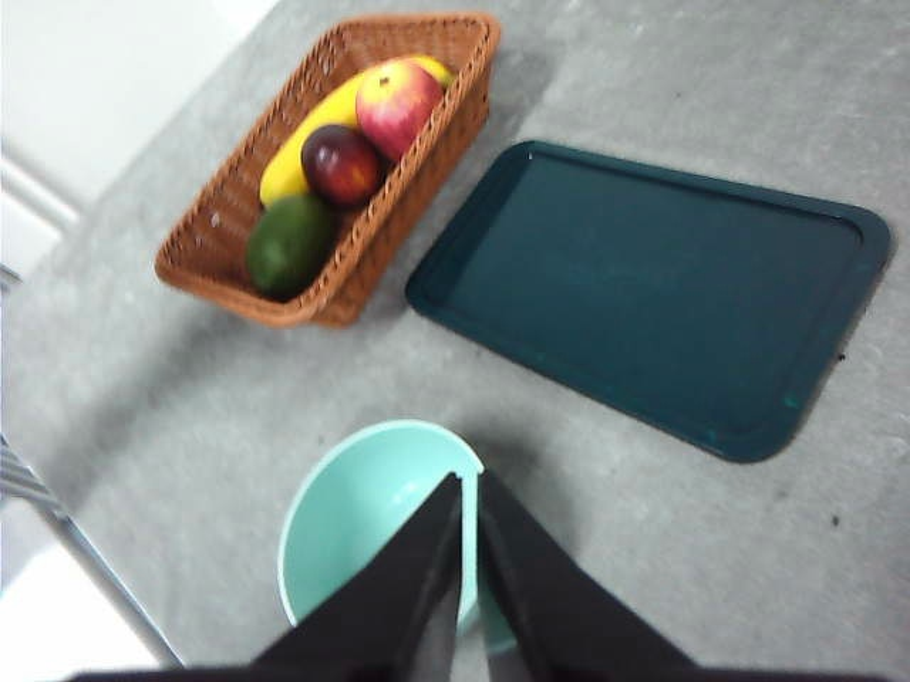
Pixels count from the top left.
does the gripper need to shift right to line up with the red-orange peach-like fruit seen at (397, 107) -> No
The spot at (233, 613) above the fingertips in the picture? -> No
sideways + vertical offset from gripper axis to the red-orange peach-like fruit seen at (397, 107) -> Left: 50 mm, up: 61 mm
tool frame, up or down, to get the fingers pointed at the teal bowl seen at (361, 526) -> Down
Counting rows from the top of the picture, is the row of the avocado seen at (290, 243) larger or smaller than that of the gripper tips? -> Smaller
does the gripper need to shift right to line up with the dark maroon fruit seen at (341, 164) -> No
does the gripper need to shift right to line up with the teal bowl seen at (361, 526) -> No
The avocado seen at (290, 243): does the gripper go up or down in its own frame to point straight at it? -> Down
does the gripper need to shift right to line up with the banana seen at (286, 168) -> No
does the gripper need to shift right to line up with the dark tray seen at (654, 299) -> Yes
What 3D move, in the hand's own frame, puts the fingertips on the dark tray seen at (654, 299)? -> Right: 112 mm, down: 44 mm, forward: 261 mm
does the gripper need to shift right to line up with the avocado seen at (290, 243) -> No
